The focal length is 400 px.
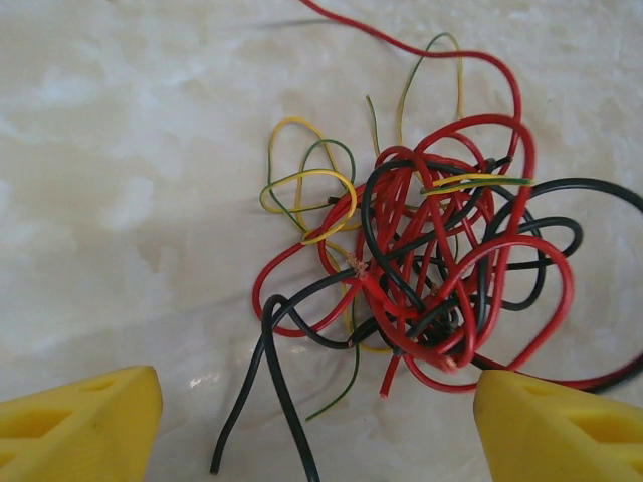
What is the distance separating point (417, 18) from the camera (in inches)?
9.80

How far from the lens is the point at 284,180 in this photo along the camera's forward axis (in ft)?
0.618

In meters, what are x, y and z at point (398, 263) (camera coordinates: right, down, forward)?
(0.033, 0.008, 0.158)

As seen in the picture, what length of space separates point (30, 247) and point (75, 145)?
4.5 cm

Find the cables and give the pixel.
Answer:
(432,271)

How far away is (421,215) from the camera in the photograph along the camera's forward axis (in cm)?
15.6

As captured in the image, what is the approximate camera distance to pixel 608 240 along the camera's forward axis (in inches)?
10.52

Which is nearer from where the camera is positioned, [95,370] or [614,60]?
[95,370]

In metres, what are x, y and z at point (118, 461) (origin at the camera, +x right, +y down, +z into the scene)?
(-0.039, 0.043, 0.077)

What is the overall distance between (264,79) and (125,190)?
8.9cm

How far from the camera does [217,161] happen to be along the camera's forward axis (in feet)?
0.595

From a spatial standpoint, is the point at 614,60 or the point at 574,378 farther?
the point at 614,60

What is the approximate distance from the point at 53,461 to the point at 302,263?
5.23 inches

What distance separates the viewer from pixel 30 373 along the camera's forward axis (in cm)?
14.0

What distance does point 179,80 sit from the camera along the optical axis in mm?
183

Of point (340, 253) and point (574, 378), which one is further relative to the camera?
point (574, 378)

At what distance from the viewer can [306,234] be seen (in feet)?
0.615

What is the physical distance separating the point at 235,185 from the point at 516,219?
0.387 ft
